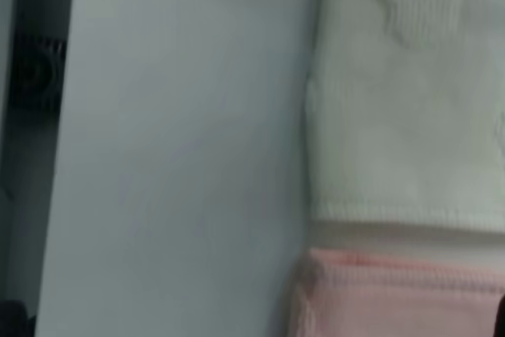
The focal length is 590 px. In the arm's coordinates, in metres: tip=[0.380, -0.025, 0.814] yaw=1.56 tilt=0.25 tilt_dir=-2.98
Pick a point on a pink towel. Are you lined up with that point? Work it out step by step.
Pink towel: pixel (382, 325)
Spot straight below the gripper: (255, 217)
Gap right in the picture: about 0.042 m
Gap up in the picture: about -0.035 m
Picture right, in the arm's axes = (cos(yaw), sin(yaw)) = (cos(1.56), sin(1.56)) = (0.011, 1.000)
Picture up, in the arm's axes = (-sin(yaw), cos(yaw)) = (-1.000, 0.011)
Move = gap right * picture right + gap up * picture up = 0.042 * (0.011, 1.000) + (-0.035) * (-1.000, 0.011) = (0.035, 0.042) m
Target = tip + move = (0.380, -0.025) + (0.035, 0.042) = (0.415, 0.017) m
Distance to move = sqrt(0.035^2 + 0.042^2) = 0.055 m
Lined up (within 0.02 m)? 0.055 >= 0.02, so no
